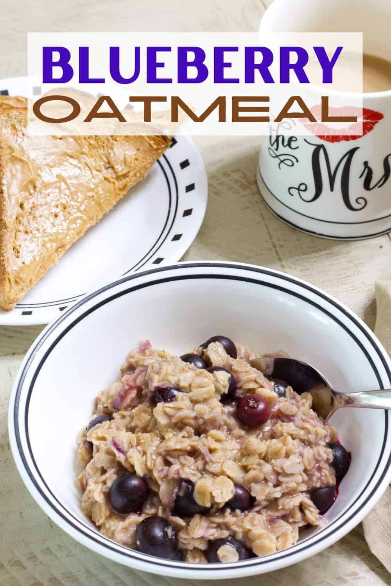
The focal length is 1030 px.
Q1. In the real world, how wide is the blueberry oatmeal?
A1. 113 millimeters.

